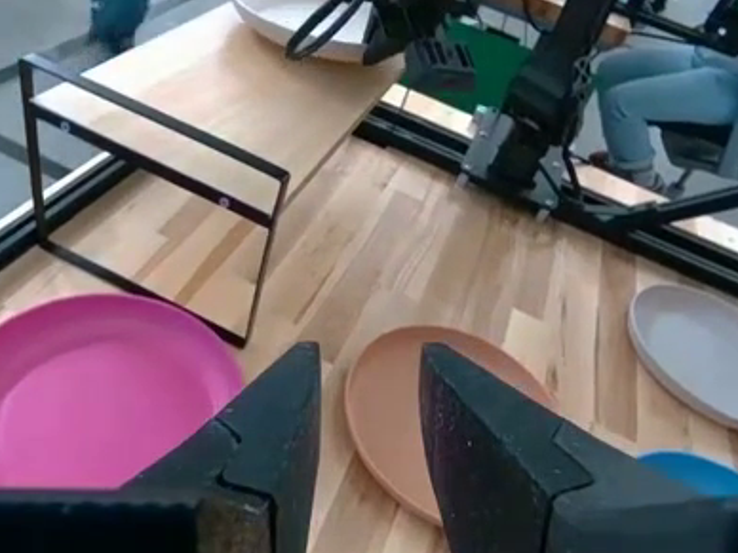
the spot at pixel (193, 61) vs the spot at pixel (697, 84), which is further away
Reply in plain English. The spot at pixel (697, 84), it's more distant.
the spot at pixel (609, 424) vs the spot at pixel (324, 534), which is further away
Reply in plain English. The spot at pixel (609, 424), it's more distant.
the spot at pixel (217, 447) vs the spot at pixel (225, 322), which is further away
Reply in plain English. The spot at pixel (225, 322), it's more distant.
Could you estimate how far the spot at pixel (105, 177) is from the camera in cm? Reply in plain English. It's roughly 57.6 centimeters from the lens.
